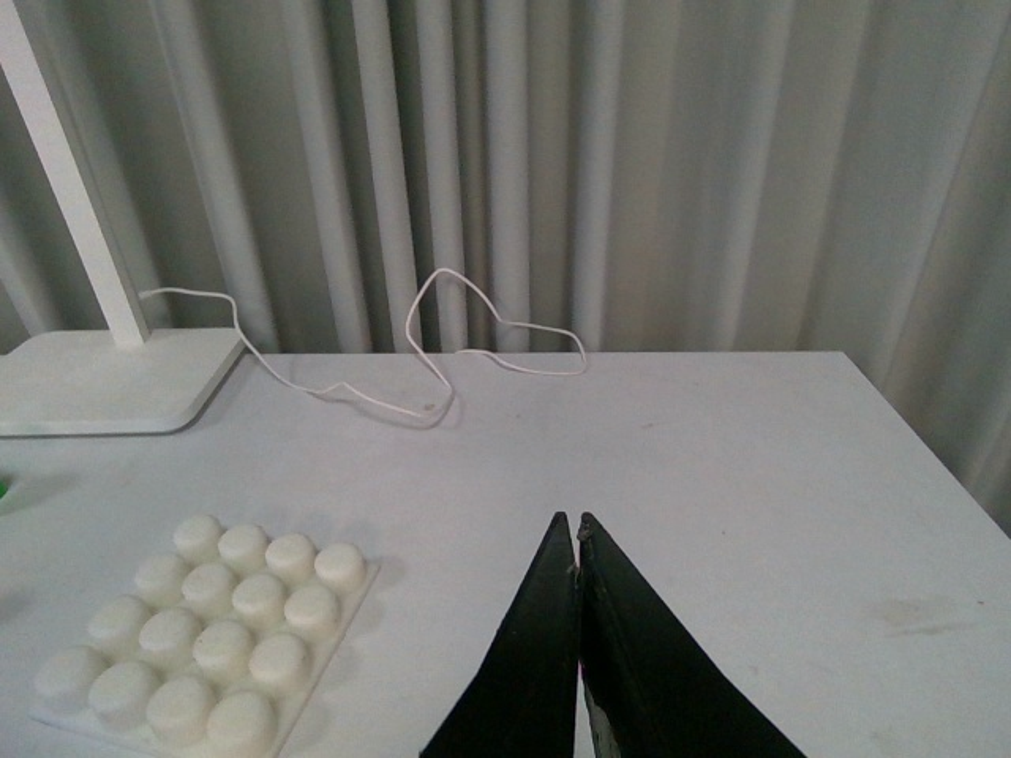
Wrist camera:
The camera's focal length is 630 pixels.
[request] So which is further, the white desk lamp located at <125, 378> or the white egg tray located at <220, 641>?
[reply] white desk lamp
